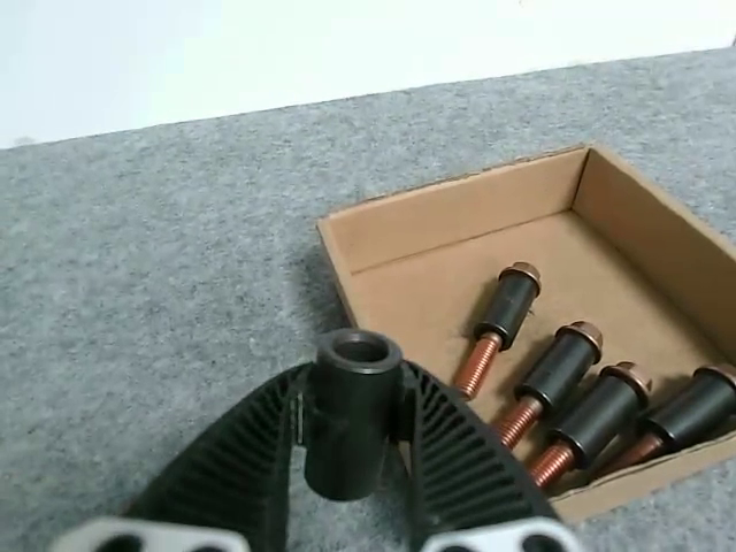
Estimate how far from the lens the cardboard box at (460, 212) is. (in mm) ~270mm
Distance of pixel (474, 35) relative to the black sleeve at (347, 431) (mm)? ~378mm
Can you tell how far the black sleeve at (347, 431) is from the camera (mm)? ~115mm
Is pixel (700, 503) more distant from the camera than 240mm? No
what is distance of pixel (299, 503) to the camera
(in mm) ~189mm
